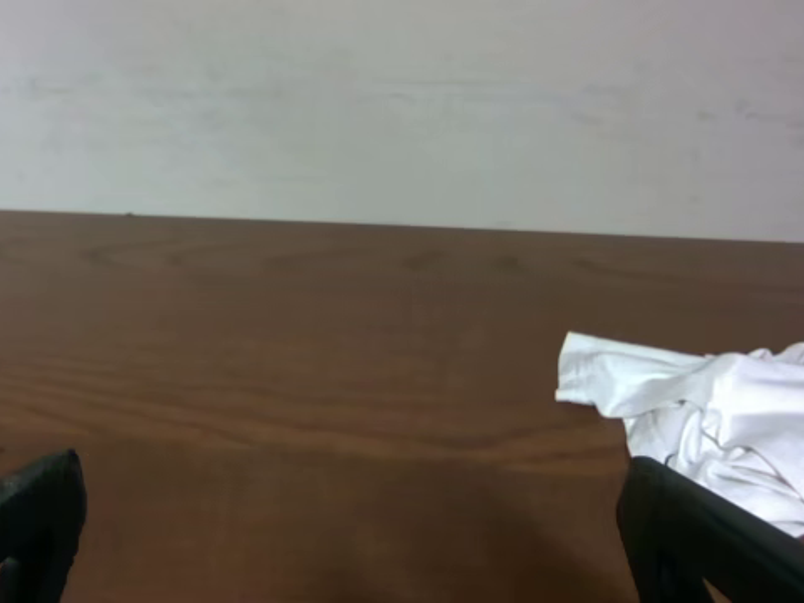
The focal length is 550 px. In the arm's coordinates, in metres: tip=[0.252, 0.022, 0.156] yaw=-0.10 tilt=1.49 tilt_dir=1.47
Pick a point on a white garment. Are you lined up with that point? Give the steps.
White garment: pixel (767, 424)
Spot straight below the gripper: below the image
Gap right in the image ≈ 0.229 m
Gap up in the image ≈ 0.168 m
Image right, in the arm's axes = (cos(yaw), sin(yaw)) = (cos(-0.10), sin(-0.10)) = (0.995, -0.100)
Image up, in the arm's axes = (-sin(yaw), cos(yaw)) = (0.100, 0.995)
Move = gap right × image right + gap up × image up = 0.229 × (0.995, -0.100) + 0.168 × (0.100, 0.995) = (0.245, 0.144) m
Target = tip + move = (0.252, 0.022) + (0.245, 0.144) = (0.497, 0.166) m
Distance to move = √(0.245² + 0.144²) = 0.284 m
Lined up (within 0.02 m)? 0.284 ≥ 0.02, so no
